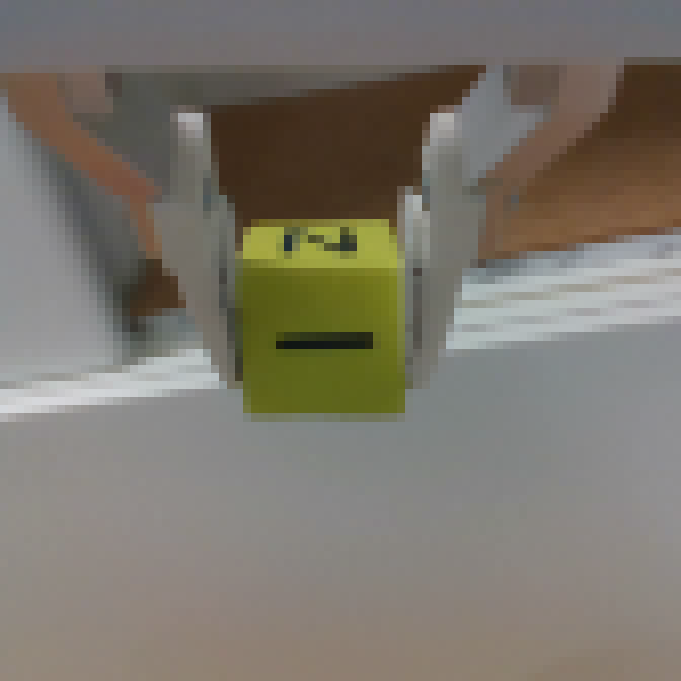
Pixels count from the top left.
Which has more distance from the camera: pixel x=304, y=620 or pixel x=20, y=174?
pixel x=304, y=620
distance from camera to pixel x=336, y=85? Give it in centimetres. Just the number.
46.6
Now find how far pixel x=336, y=85 is from pixel x=20, y=174. Give it in centimetres. Just the number.
24.4
Tell me how far into the scene pixel x=393, y=612 sits, measured from the camera. Give it in centimetres. Just the number.
37.4
